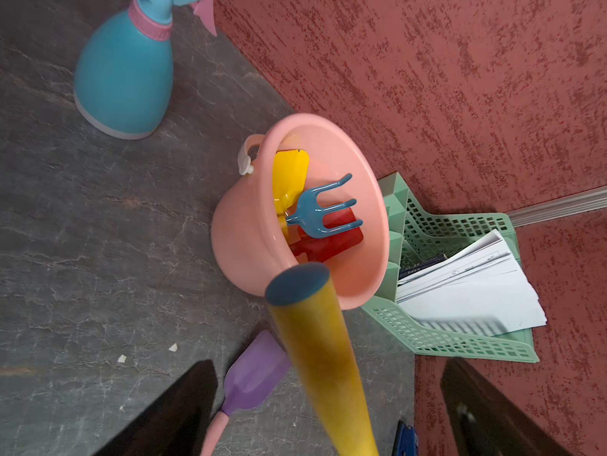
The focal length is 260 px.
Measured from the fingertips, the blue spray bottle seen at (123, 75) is 0.310 m away.
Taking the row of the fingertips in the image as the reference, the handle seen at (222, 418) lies below it.
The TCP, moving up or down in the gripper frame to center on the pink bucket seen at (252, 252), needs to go 0.059 m down.
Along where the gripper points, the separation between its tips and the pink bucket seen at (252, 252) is 0.170 m.
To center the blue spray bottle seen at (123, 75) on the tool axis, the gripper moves 0.197 m left and 0.098 m up.
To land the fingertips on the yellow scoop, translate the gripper 0.052 m left, 0.005 m up and 0.286 m forward.
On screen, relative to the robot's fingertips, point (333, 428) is lower.
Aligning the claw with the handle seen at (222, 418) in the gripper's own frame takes 0.129 m left and 0.246 m down.
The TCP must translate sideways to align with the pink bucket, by 0.082 m left.
